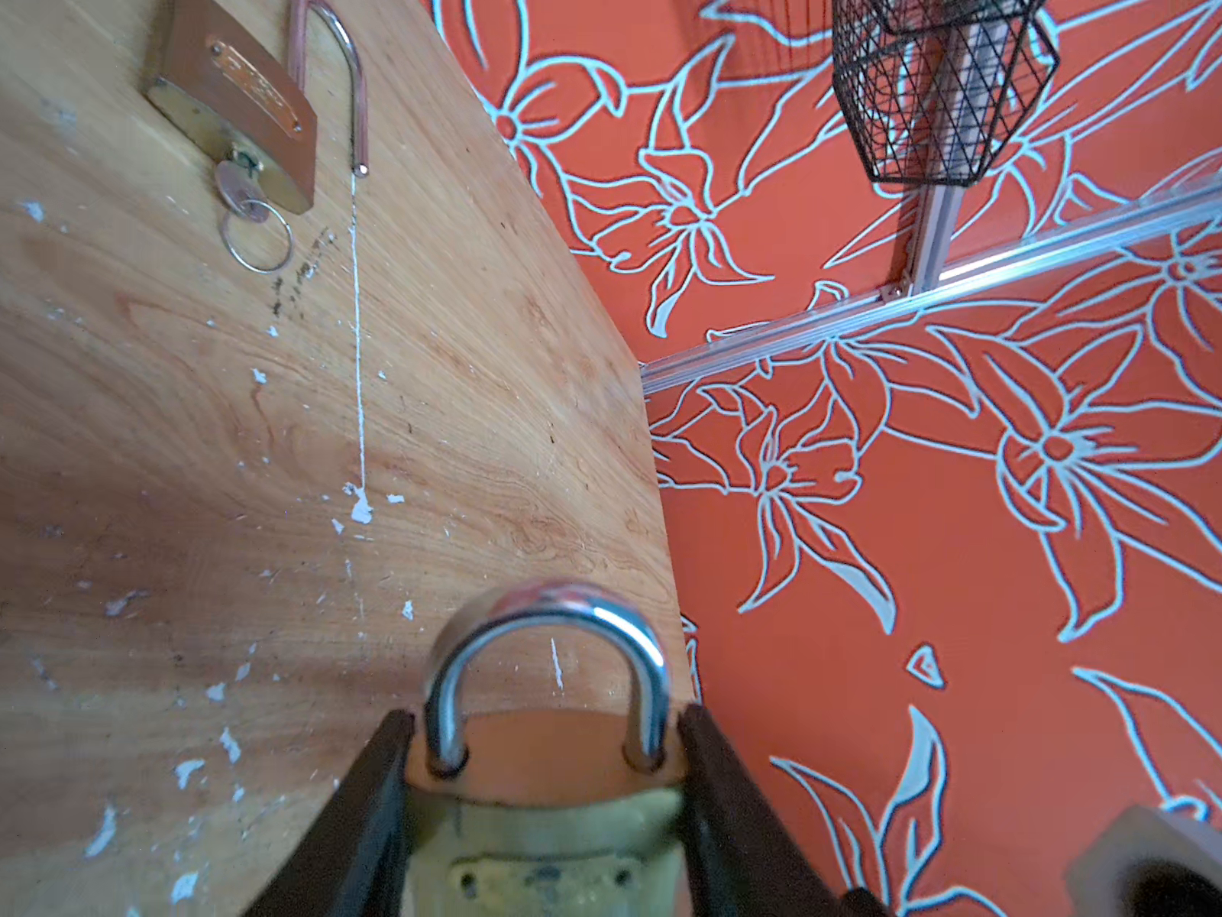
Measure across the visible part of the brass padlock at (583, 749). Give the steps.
Actual span ≈ 4.3 cm
Opposite edges: (409, 749), (682, 749)
Span in pixels = 682 - 409 = 273 px
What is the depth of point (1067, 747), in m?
0.517
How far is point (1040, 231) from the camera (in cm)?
65.0
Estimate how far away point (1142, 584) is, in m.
0.530
